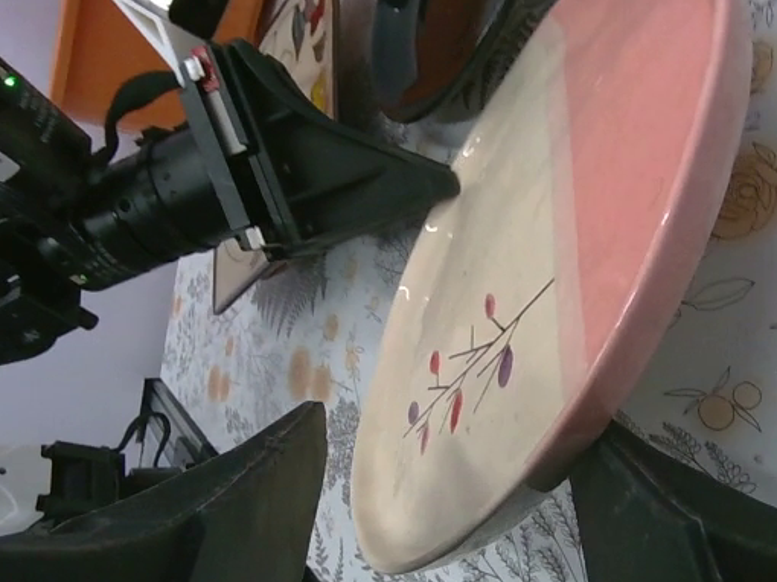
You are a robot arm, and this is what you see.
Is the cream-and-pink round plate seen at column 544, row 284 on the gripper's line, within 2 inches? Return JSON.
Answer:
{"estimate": true}
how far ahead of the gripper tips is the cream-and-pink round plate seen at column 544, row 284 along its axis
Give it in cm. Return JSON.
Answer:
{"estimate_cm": 2.7}
